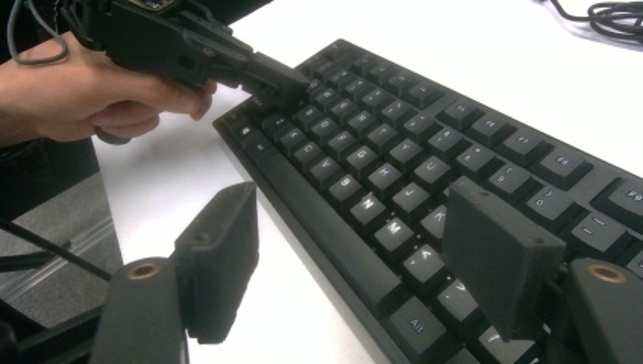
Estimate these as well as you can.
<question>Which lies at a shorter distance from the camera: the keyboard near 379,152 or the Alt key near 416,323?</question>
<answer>the Alt key</answer>
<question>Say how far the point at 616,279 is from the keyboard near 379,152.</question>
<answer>0.128 metres</answer>
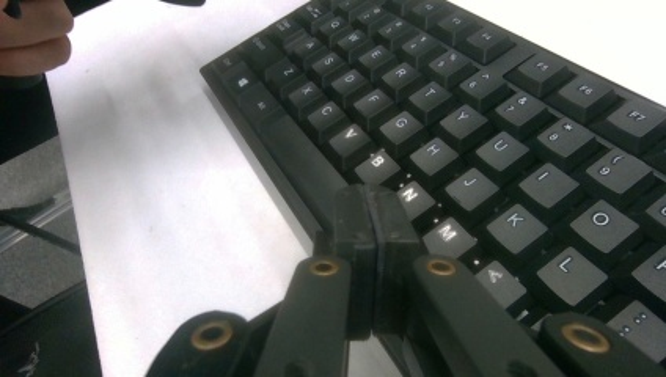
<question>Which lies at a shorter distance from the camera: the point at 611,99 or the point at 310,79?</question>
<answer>the point at 611,99</answer>
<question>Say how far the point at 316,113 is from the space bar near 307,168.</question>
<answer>0.028 metres</answer>
